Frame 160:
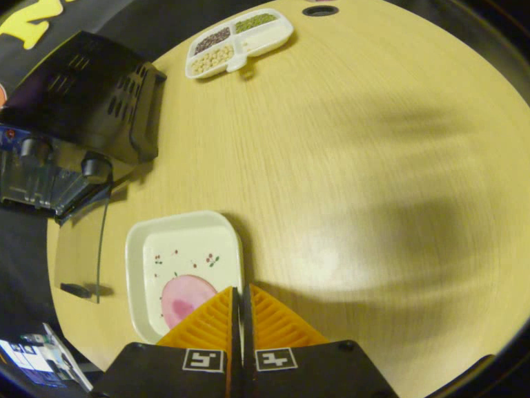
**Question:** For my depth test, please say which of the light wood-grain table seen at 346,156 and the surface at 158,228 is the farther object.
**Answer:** surface at 158,228

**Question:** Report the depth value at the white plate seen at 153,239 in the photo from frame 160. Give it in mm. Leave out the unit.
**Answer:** 201

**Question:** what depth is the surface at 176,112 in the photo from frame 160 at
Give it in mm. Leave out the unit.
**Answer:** 249

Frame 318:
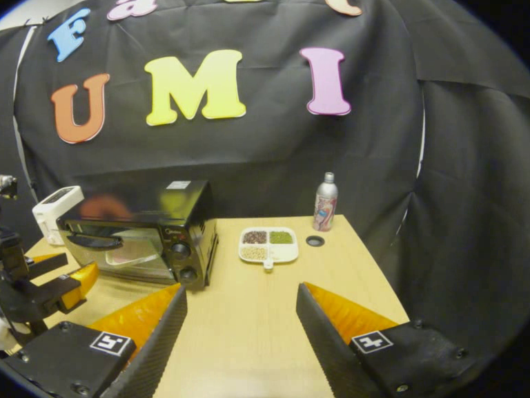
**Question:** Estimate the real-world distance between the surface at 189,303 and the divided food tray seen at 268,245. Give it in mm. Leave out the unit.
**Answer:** 272

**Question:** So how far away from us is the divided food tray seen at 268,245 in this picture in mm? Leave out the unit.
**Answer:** 589

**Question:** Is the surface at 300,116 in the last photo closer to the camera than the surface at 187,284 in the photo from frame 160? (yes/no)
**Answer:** no

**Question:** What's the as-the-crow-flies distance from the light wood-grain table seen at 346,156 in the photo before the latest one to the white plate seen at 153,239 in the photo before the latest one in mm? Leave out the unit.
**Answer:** 195

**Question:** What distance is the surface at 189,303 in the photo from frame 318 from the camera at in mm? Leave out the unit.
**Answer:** 402

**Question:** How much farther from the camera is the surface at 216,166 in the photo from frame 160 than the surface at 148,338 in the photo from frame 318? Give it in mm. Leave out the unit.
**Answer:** 123

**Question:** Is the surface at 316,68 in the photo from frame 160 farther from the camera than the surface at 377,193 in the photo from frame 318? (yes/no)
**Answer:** no

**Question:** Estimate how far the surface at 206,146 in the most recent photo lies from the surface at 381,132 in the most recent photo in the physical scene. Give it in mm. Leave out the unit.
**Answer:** 679

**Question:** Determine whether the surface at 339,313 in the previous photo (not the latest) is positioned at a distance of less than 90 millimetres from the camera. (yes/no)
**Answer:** no

